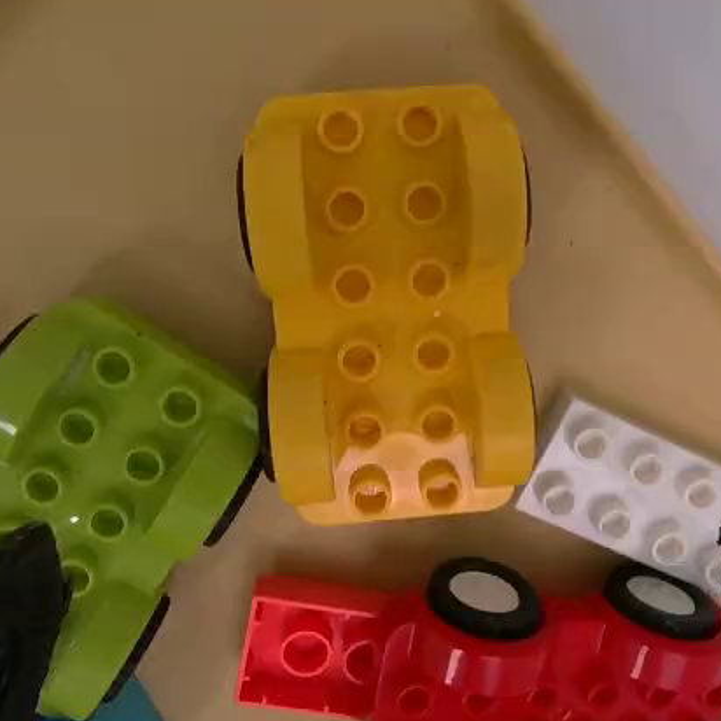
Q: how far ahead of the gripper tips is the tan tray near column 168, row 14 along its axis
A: 97 mm
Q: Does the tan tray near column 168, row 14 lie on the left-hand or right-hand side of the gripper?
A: Left
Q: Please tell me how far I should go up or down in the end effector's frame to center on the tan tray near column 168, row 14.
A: Up by 65 mm
